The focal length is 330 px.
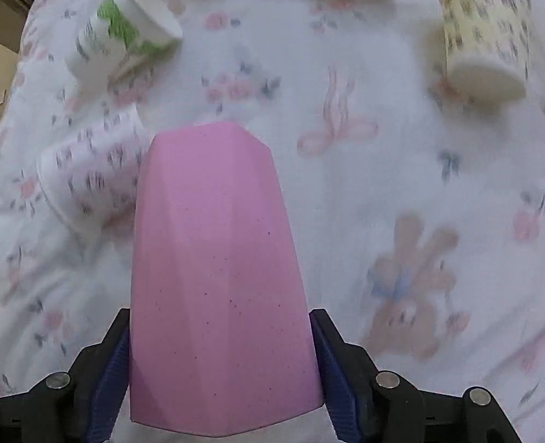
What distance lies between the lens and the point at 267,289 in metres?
0.097

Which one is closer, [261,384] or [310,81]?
[261,384]

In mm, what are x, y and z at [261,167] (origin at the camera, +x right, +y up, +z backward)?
(-4, 19, -115)

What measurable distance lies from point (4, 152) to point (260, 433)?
339 mm

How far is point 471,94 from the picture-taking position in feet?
0.565

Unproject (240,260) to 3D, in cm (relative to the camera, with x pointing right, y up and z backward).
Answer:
(-0.9, -1.1, -9.6)

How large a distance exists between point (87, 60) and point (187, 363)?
236mm

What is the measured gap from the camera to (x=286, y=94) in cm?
21.0

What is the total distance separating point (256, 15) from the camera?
0.751 ft

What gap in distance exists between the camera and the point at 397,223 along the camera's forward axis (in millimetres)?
178

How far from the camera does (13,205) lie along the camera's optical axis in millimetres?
242

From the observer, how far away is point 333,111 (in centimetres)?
20.0

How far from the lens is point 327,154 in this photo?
0.196 metres

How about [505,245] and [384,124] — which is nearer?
[505,245]

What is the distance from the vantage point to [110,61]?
211 mm

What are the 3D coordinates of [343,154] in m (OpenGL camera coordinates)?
(0.043, 0.040, -0.193)

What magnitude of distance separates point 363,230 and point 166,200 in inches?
4.61

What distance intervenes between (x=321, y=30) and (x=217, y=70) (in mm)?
83

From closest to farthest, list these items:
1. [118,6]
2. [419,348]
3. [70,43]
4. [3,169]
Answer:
[419,348] < [118,6] < [3,169] < [70,43]

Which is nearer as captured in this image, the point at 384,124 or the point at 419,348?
the point at 419,348

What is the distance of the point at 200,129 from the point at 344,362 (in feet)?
0.286

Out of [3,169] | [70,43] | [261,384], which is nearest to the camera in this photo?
[261,384]

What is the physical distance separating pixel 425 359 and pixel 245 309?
11.9cm
